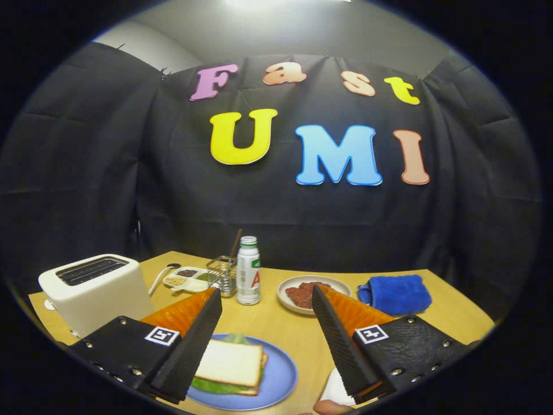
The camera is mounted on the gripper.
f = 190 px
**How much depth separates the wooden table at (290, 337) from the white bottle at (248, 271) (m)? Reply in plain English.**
Around 0.129 m deeper.

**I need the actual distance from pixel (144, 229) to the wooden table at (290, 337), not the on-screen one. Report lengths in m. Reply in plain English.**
Estimated: 0.985 m.

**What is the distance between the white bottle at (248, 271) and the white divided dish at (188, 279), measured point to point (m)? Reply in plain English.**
Roughly 0.230 m.

